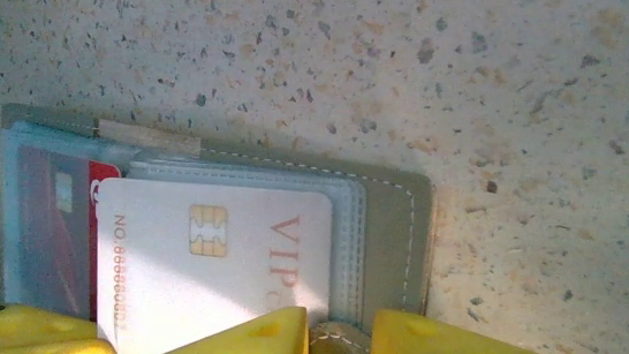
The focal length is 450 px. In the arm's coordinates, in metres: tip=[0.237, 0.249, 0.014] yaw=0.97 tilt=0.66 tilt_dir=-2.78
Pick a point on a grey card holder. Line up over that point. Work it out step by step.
Grey card holder: pixel (398, 195)
Spot straight below the gripper: (343, 330)
Error right in the image ~ 0.010 m
Error up in the image ~ 0.028 m
Image right, in the arm's axes = (cos(yaw), sin(yaw)) = (cos(0.97), sin(0.97)) = (0.565, 0.825)
Image up, in the arm's axes = (-sin(yaw), cos(yaw)) = (-0.825, 0.565)
Move = error right * image right + error up * image up = 0.010 * (0.565, 0.825) + 0.028 * (-0.825, 0.565) = (-0.017, 0.024) m
Target = tip + move = (0.237, 0.249) + (-0.017, 0.024) = (0.220, 0.273) m
Length of the move = sqrt((-0.017)**2 + 0.024**2) = 0.029 m
Lined up already (within 0.02 m)? 0.029 >= 0.02, so no
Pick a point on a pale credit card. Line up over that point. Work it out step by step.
Pale credit card: pixel (198, 258)
Spot straight below the gripper: (343, 330)
Error right in the image ~ -0.033 m
Error up in the image ~ 0.013 m
Image right, in the arm's axes = (cos(yaw), sin(yaw)) = (cos(0.97), sin(0.97)) = (0.565, 0.825)
Image up, in the arm's axes = (-sin(yaw), cos(yaw)) = (-0.825, 0.565)
Move = error right * image right + error up * image up = -0.033 * (0.565, 0.825) + 0.013 * (-0.825, 0.565) = (-0.029, -0.020) m
Target = tip + move = (0.237, 0.249) + (-0.029, -0.020) = (0.208, 0.229) m
Length of the move = sqrt((-0.029)**2 + (-0.020)**2) = 0.035 m
Lined up already (within 0.02 m)? 0.035 >= 0.02, so no
